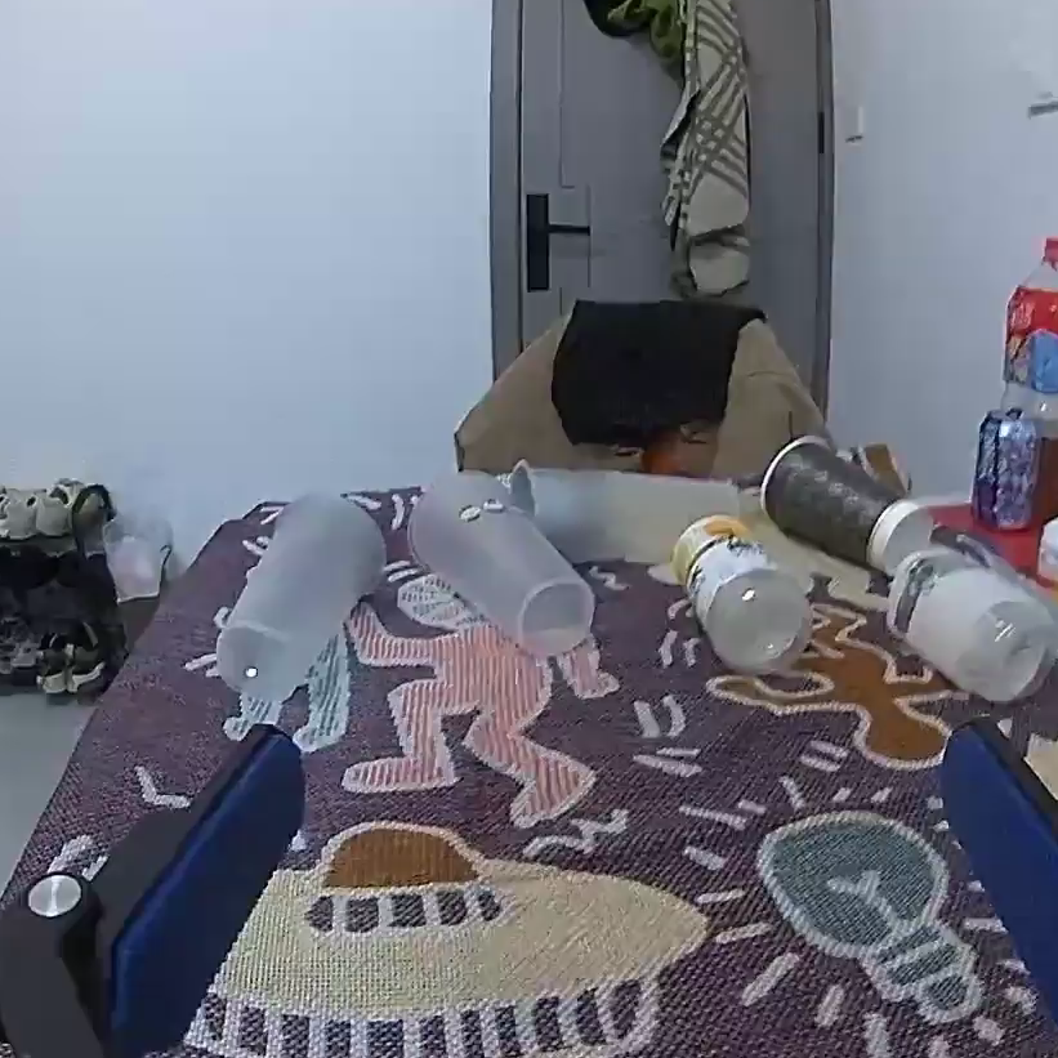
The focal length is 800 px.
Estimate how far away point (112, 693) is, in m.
0.385
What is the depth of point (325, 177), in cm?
170.2
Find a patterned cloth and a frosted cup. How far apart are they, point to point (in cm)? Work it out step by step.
Patterned cloth: at (621, 1013), depth ≈ 24.4 cm
Frosted cup: at (472, 536), depth ≈ 54.5 cm
Offset across the image ≈ 19.1 cm
Depth offset = 54.5 − 24.4 = 30.1 cm
Distance = √(offset across the image² + depth offset²) = √(19.1² + 30.1²) = 35.6 cm
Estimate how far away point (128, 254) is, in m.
1.623
